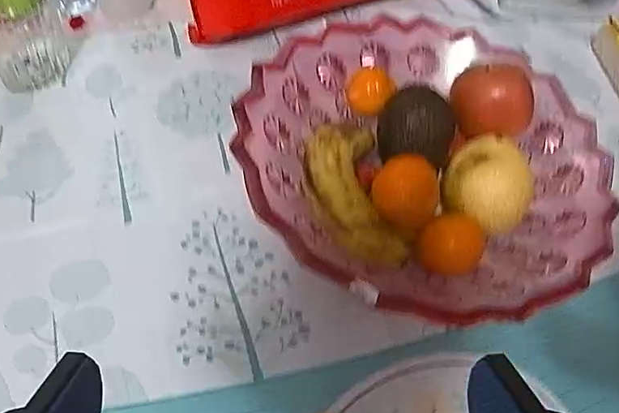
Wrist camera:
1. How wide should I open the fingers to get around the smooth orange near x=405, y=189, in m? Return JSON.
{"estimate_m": 0.044}
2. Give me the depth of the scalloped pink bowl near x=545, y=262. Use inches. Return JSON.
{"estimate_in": 11.4}
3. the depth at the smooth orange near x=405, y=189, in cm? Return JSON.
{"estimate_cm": 28.9}
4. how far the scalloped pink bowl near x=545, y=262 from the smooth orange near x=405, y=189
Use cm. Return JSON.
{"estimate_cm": 10.8}
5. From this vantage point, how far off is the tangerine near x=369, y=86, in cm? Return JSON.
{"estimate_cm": 36.6}
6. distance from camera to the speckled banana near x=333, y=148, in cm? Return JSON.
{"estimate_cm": 32.4}
